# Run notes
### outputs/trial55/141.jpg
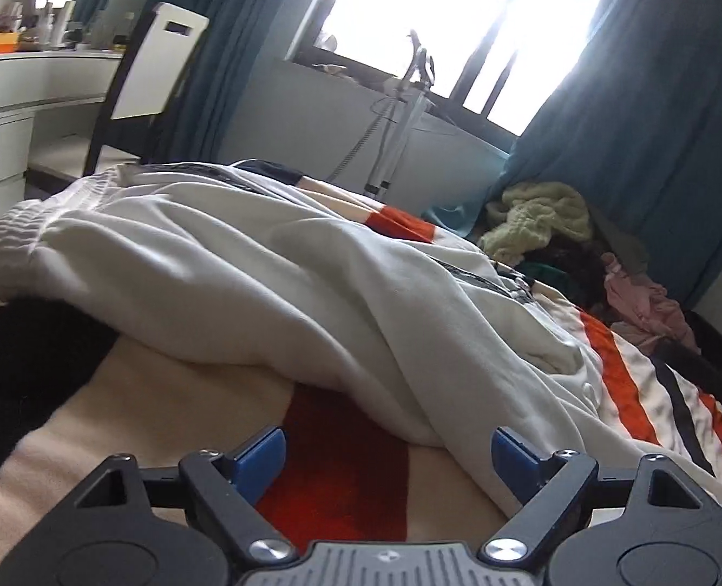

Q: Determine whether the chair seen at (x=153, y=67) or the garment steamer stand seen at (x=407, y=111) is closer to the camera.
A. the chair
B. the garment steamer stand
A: A.
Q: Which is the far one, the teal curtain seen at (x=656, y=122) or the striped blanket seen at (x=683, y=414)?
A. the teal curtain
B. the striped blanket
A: A.
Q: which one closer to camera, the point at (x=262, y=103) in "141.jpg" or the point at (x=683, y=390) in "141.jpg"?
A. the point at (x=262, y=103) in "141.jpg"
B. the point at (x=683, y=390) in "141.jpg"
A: B.
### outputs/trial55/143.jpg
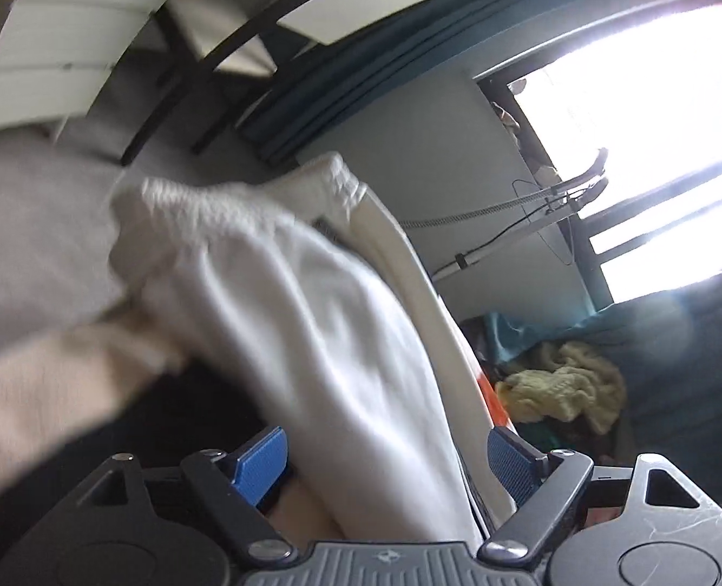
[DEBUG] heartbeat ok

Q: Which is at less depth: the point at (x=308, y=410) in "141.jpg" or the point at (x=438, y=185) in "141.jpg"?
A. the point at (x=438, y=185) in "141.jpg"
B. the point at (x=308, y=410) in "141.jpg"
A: B.
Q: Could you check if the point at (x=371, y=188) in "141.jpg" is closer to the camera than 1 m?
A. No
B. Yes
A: A.
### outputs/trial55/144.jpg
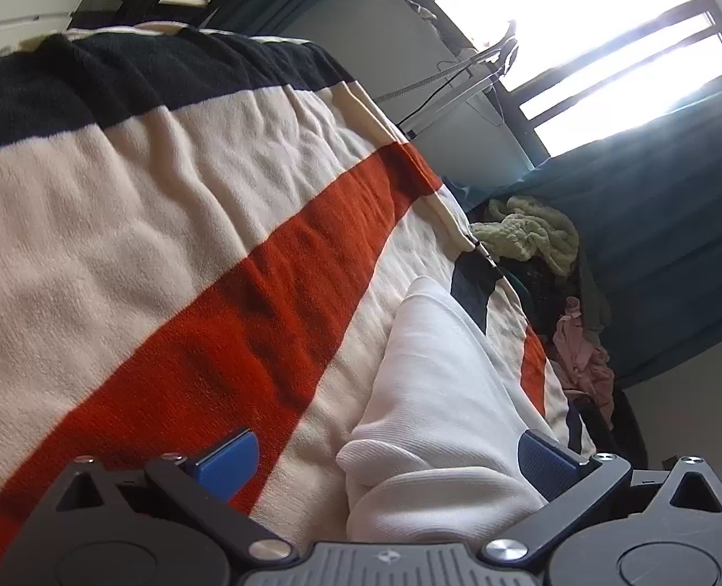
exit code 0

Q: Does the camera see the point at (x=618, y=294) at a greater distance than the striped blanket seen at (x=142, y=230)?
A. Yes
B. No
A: A.
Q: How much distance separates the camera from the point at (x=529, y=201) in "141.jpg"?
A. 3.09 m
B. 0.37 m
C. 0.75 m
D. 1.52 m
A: D.
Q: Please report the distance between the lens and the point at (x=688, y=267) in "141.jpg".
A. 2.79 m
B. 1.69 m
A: B.
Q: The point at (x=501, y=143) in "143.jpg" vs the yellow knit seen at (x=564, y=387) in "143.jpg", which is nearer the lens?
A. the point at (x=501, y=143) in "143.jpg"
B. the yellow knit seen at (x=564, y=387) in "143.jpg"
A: B.
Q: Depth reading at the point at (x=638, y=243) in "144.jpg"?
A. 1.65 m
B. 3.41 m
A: A.
